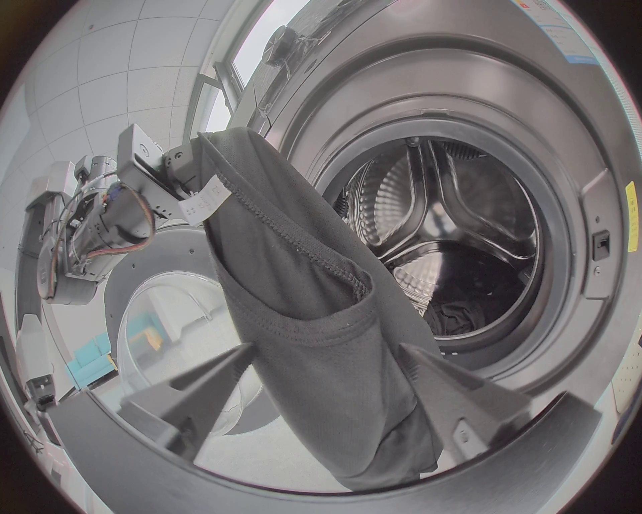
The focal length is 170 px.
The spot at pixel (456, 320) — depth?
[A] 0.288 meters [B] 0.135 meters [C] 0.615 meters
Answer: [A]
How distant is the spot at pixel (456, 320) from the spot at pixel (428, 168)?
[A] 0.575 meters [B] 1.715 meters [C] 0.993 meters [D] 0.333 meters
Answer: [D]
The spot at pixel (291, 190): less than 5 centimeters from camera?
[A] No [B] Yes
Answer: [A]
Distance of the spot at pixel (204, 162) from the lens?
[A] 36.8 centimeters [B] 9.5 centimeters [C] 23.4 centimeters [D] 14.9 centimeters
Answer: [B]
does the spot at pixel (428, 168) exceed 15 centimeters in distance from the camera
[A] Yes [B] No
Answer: [A]
